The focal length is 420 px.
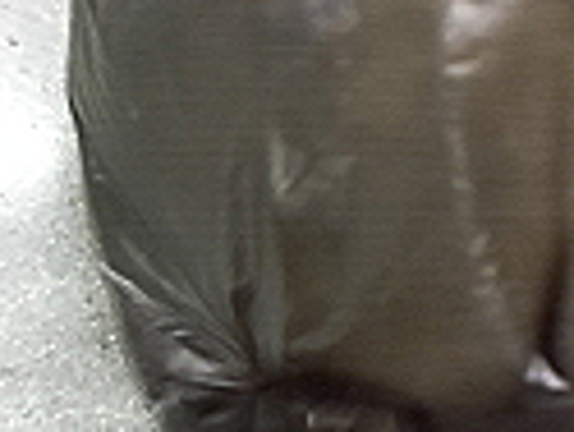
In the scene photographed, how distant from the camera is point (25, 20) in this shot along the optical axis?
16.8cm

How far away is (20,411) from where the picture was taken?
144mm

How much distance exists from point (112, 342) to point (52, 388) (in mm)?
24

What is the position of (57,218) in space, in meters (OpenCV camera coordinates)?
(-0.088, 0.001, 0.161)

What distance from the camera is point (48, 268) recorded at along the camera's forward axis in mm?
156

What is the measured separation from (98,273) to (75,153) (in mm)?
48

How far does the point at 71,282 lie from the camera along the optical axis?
0.159 m

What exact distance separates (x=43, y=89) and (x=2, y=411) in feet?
0.393

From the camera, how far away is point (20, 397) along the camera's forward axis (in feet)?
0.474

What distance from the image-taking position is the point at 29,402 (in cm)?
14.6

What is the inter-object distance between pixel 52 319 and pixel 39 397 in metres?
0.027

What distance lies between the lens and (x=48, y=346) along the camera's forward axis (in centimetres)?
15.1

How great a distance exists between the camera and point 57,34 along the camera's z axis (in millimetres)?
173

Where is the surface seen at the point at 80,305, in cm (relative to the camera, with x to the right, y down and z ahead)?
(-7.8, 3.4, 15.8)

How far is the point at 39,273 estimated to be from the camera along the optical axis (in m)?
0.154

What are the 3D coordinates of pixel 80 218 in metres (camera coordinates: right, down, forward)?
(-0.081, 0.001, 0.164)
